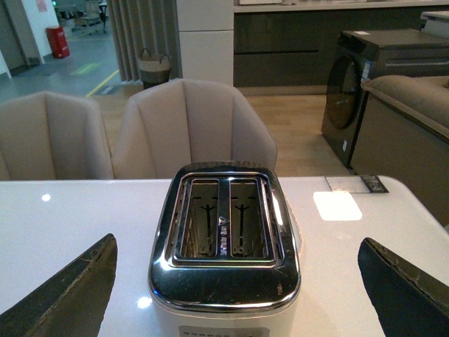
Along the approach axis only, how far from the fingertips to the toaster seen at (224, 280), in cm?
Only counting the approach direction, the toaster seen at (224, 280) is forward of the fingertip plane by 11.4 cm.
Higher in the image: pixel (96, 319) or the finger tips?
The finger tips are higher in the image.
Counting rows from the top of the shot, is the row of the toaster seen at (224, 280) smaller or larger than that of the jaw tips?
The row number is larger for the toaster seen at (224, 280).
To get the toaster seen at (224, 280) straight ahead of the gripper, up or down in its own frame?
To aim directly at the toaster seen at (224, 280), the end effector must shift, in its own frame, down.
